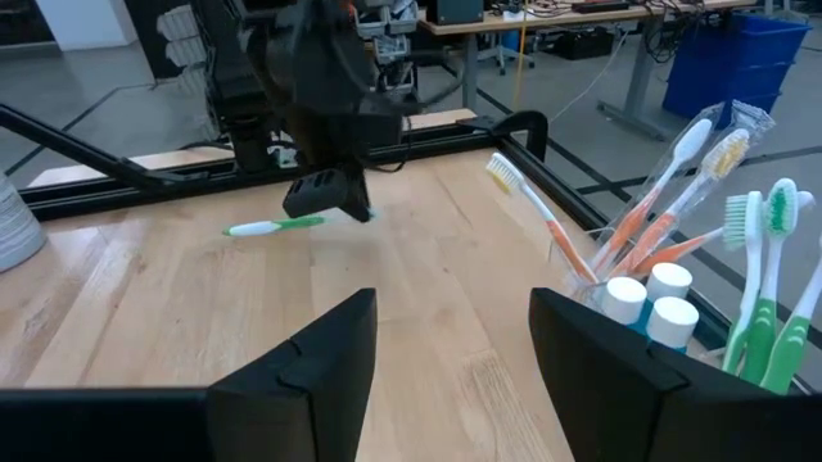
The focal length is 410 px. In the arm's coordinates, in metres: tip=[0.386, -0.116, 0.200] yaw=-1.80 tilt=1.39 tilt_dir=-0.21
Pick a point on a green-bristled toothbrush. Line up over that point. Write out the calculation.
Green-bristled toothbrush: pixel (789, 347)
Spot straight below the gripper: below the image
Offset right in the image ≈ 0.177 m
Offset up in the image ≈ 0.066 m
Image right, in the arm's axes = (cos(yaw), sin(yaw)) = (cos(-1.80), sin(-1.80)) = (-0.227, -0.974)
Image up, in the arm's axes = (-sin(yaw), cos(yaw)) = (0.974, -0.227)
Move = offset right × image right + offset up × image up = 0.177 × (-0.227, -0.974) + 0.066 × (0.974, -0.227) = (0.024, -0.187) m
New position = tip + move = (0.386, -0.116) + (0.024, -0.187) = (0.410, -0.303) m
Distance to move = √(0.024² + (-0.187)²) = 0.189 m
Lined up before the move (within 0.02 m)? 0.189 ≥ 0.02, so no
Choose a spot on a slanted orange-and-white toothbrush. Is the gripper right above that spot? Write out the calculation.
Slanted orange-and-white toothbrush: pixel (721, 161)
Spot straight below the gripper: below the image
Offset right in the image ≈ 0.181 m
Offset up in the image ≈ 0.160 m
Image right, in the arm's axes = (cos(yaw), sin(yaw)) = (cos(-1.80), sin(-1.80)) = (-0.227, -0.974)
Image up, in the arm's axes = (-sin(yaw), cos(yaw)) = (0.974, -0.227)
Move = offset right × image right + offset up × image up = 0.181 × (-0.227, -0.974) + 0.160 × (0.974, -0.227) = (0.115, -0.213) m
New position = tip + move = (0.386, -0.116) + (0.115, -0.213) = (0.501, -0.329) m
Distance to move = √(0.115² + (-0.213)²) = 0.242 m
Lined up (within 0.02 m)? 0.242 ≥ 0.02, so no
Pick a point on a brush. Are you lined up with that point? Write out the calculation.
Brush: pixel (695, 136)
Spot straight below the gripper: below the image
Offset right in the image ≈ 0.189 m
Offset up in the image ≈ 0.202 m
Image right, in the arm's axes = (cos(yaw), sin(yaw)) = (cos(-1.80), sin(-1.80)) = (-0.227, -0.974)
Image up, in the arm's axes = (-sin(yaw), cos(yaw)) = (0.974, -0.227)
Move = offset right × image right + offset up × image up = 0.189 × (-0.227, -0.974) + 0.202 × (0.974, -0.227) = (0.154, -0.230) m
New position = tip + move = (0.386, -0.116) + (0.154, -0.230) = (0.540, -0.346) m
Distance to move = √(0.154² + (-0.230)²) = 0.277 m
Lined up (within 0.02 m)? 0.277 ≥ 0.02, so no
